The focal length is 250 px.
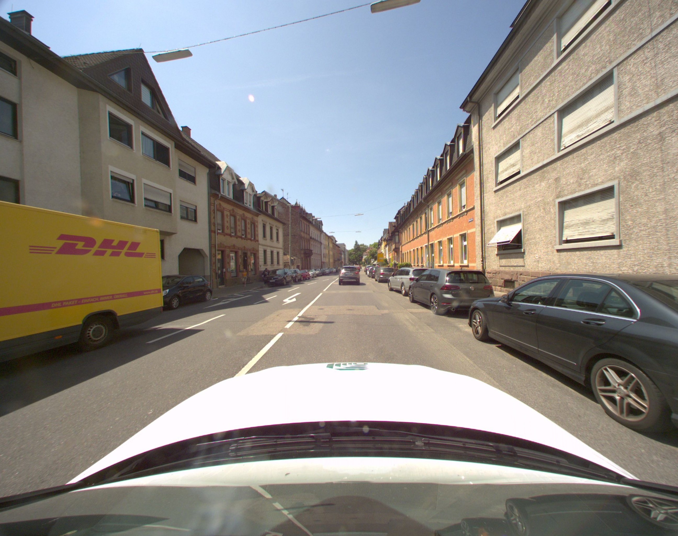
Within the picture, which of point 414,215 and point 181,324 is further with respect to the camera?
point 414,215

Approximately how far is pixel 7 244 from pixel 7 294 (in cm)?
75

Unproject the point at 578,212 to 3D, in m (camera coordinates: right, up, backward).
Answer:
(7.27, 1.67, -7.88)

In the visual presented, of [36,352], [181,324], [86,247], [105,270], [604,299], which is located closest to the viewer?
[604,299]

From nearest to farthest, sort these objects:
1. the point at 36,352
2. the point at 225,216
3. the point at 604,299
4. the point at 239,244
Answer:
the point at 604,299, the point at 36,352, the point at 225,216, the point at 239,244

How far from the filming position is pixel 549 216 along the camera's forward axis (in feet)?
29.0

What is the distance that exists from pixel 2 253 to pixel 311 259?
5403 cm

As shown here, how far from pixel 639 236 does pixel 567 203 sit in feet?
8.53

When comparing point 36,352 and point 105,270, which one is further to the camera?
point 105,270

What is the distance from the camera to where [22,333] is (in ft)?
13.1

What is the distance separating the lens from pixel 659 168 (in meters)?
5.64

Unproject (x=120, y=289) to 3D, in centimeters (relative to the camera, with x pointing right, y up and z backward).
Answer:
(-501, -51, -570)

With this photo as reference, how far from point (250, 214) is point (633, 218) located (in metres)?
27.8

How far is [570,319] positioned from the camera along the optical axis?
3017 millimetres

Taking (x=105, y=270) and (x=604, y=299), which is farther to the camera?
(x=105, y=270)

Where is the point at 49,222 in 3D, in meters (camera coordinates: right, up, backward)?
(-5.14, 0.75, -4.44)

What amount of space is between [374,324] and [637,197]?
23.0 feet

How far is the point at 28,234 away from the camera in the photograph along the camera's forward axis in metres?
4.13

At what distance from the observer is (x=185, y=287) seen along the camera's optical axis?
37.7ft

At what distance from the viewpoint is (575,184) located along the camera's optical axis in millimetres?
7791

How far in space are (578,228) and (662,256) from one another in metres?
2.41

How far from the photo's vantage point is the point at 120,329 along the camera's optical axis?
5.76m

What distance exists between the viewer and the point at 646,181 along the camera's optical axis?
5.91 metres
